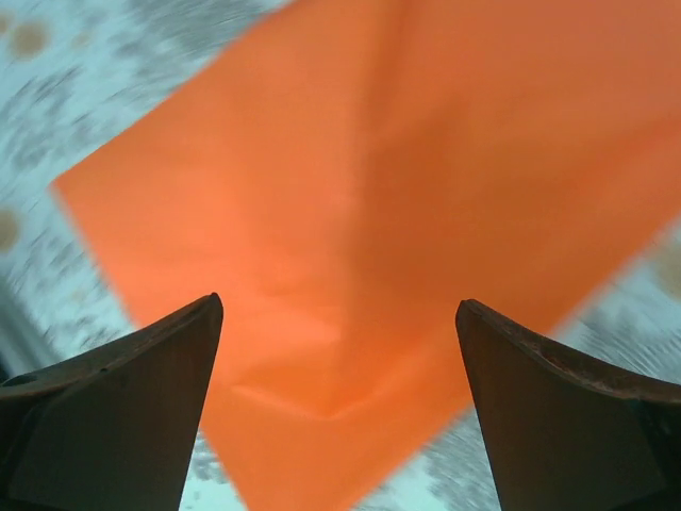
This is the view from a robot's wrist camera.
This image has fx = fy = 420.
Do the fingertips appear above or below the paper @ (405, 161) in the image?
below

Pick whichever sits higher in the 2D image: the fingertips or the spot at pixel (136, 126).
the spot at pixel (136, 126)

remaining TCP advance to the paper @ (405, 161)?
17.4cm

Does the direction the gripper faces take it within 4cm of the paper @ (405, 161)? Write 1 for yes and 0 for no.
0

